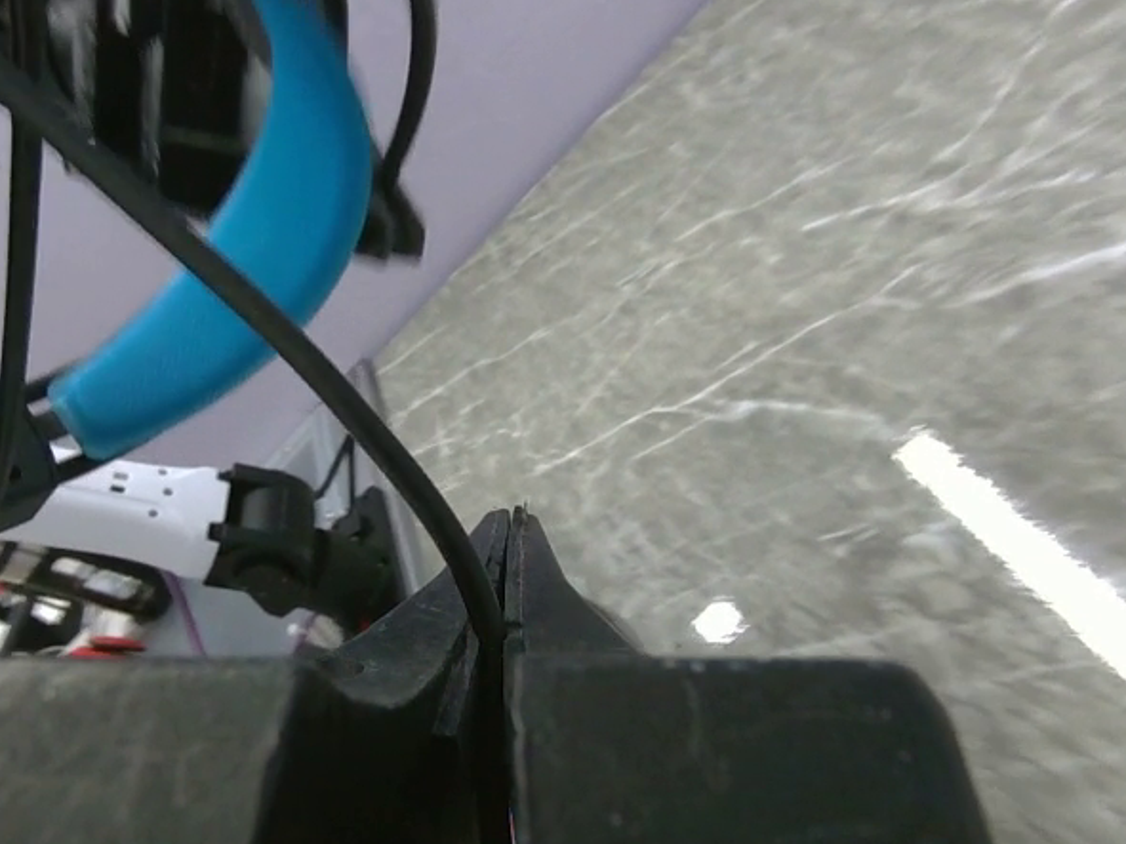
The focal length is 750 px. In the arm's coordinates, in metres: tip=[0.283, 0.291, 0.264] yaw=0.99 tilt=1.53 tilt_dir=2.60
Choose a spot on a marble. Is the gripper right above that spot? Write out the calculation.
Marble: at (791, 357)
Where the gripper would land: (935, 766)
Gap right in the image ≈ -0.013 m
Gap up in the image ≈ 0.229 m
Image right, in the arm's axes = (cos(yaw), sin(yaw)) = (cos(0.99), sin(0.99)) = (0.549, 0.836)
Image up, in the arm's axes = (-sin(yaw), cos(yaw)) = (-0.836, 0.549)
Move = gap right × image right + gap up × image up = -0.013 × (0.549, 0.836) + 0.229 × (-0.836, 0.549) = (-0.199, 0.115) m
New position = tip + move = (0.283, 0.291) + (-0.199, 0.115) = (0.084, 0.406) m
Length of the move = √((-0.199)² + 0.115²) = 0.230 m
Lined up (within 0.02 m)? 0.230 ≥ 0.02, so no
